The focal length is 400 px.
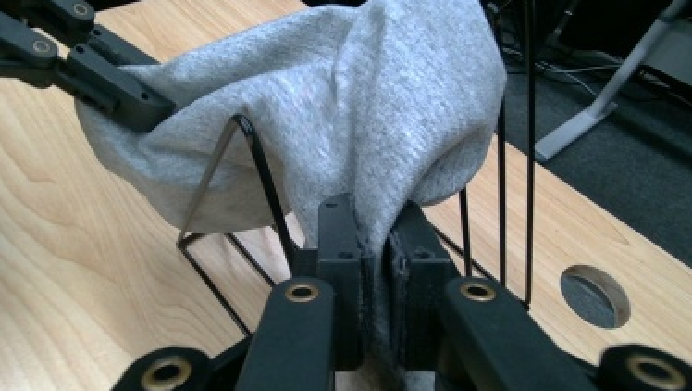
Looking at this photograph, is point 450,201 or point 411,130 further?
point 450,201

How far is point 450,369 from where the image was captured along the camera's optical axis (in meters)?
0.072

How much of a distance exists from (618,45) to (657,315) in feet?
5.939

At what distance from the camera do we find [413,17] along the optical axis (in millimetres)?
102

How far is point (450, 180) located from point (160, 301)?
8.38 inches

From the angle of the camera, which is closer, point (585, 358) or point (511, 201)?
point (585, 358)

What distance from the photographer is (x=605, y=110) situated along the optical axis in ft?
4.902

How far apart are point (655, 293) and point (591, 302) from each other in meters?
0.051

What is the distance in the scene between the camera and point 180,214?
0.624 feet

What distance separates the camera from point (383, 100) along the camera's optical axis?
4.11 inches

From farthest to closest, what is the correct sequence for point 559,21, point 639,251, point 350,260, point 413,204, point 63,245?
point 559,21 → point 639,251 → point 63,245 → point 413,204 → point 350,260

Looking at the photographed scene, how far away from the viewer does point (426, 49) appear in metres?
0.099

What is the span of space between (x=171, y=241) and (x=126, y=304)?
0.051 m

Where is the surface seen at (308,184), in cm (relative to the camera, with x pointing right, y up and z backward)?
(-1.1, 0.3, -12.0)

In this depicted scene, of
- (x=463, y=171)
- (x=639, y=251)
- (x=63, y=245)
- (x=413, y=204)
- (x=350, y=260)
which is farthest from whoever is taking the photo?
(x=639, y=251)

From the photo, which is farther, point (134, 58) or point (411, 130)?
point (134, 58)

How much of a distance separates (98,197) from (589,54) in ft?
6.618

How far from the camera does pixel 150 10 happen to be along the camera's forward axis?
0.460 m

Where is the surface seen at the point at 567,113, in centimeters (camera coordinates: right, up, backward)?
(82.1, 30.3, -152.0)

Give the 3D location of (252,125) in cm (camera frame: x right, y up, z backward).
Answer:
(-3.3, 2.5, -14.1)

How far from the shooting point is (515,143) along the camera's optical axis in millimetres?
1383

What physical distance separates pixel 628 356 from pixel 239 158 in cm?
13.6

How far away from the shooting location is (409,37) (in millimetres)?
100
